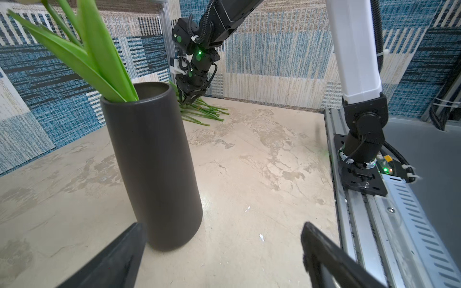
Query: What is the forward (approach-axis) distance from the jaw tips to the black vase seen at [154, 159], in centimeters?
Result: 8.2 cm
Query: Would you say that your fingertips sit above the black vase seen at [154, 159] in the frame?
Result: no
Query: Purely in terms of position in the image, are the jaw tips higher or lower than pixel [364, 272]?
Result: higher
